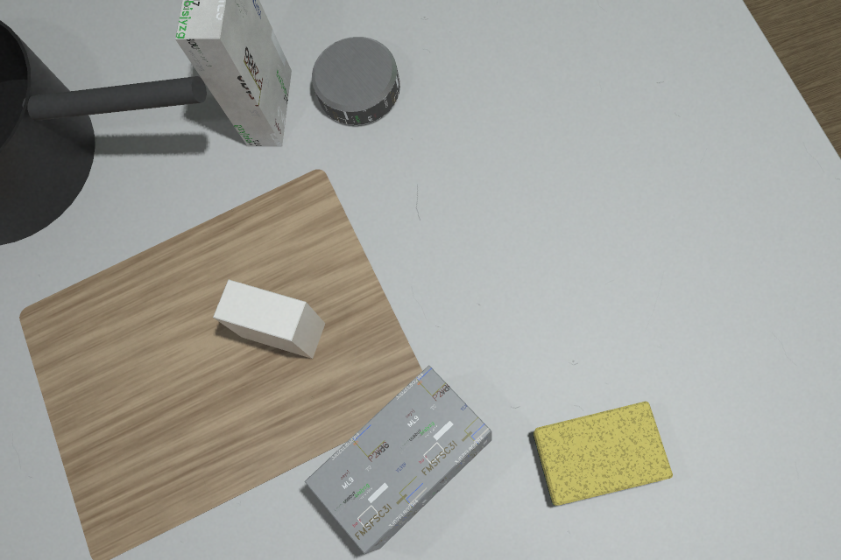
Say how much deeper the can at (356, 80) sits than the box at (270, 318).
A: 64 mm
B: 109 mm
B
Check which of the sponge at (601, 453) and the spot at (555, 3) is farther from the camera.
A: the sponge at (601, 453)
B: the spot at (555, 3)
B
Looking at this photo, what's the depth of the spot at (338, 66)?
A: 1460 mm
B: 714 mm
B
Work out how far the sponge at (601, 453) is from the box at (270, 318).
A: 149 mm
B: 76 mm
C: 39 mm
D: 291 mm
D
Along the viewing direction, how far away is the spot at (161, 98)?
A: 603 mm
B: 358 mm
A
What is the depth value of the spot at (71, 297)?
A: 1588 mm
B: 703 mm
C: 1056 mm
B
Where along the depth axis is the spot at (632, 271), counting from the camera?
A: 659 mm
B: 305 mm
A
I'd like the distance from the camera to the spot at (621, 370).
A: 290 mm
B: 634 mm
B
